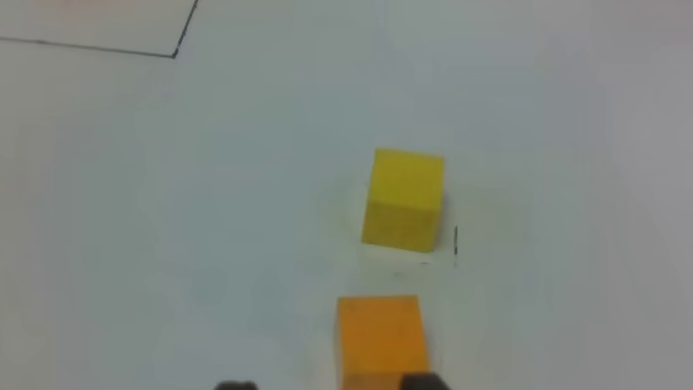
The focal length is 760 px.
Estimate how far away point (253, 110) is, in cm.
51.1
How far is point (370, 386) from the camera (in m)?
0.364
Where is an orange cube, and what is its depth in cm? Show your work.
Location: (383, 347)
Opposite edges: (338, 352), (427, 348)
Apparent size = √((427 − 338)² + (352 − 348)²) = 89 px
Physical size ≈ 4.2 cm
Distance = focal length × physical size / apparent size = 760 × 4.2 / 89 = 35.9 cm
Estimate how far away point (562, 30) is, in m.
0.575
